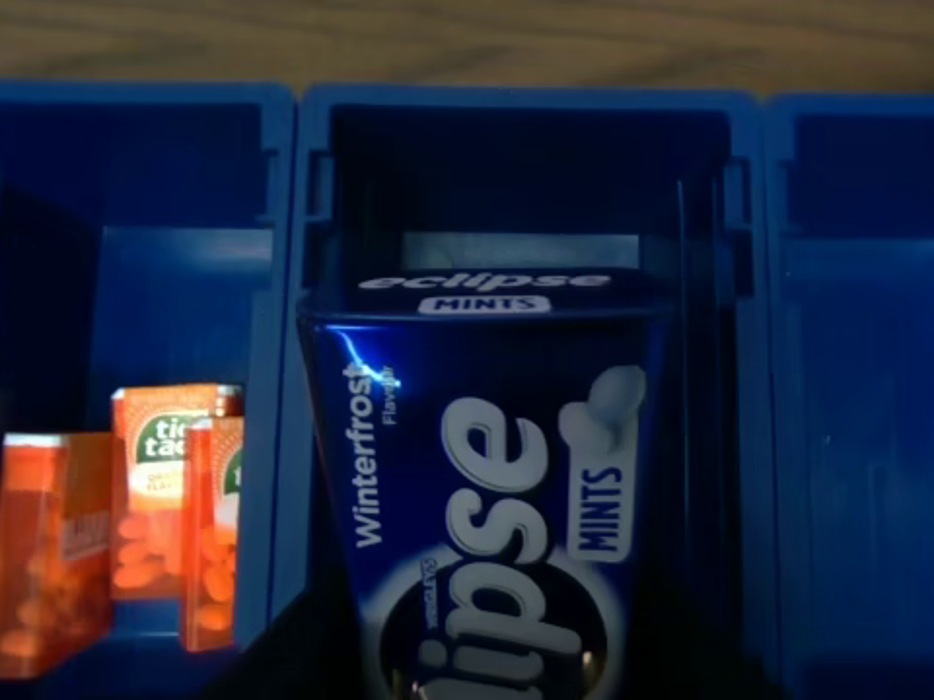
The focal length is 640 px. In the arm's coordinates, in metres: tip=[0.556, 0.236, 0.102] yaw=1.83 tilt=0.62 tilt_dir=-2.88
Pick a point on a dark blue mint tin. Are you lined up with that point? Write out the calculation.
Dark blue mint tin: pixel (485, 370)
Where the gripper would land if lowered vertically: (512, 551)
Error right in the image: about -0.003 m
Error up in the image: about 0.025 m
Image right, in the arm's axes = (cos(yaw), sin(yaw)) = (cos(1.83), sin(1.83)) = (-0.256, 0.967)
Image up, in the arm's axes = (-sin(yaw), cos(yaw)) = (-0.967, -0.256)
Move = error right * image right + error up * image up = -0.003 * (-0.256, 0.967) + 0.025 * (-0.967, -0.256) = (-0.023, -0.009) m
Goal = tip + move = (0.556, 0.236) + (-0.023, -0.009) = (0.533, 0.227) m
Length of the move = sqrt((-0.023)^2 + (-0.009)^2) = 0.025 m
Lined up (within 0.02 m)? 0.025 >= 0.02, so no
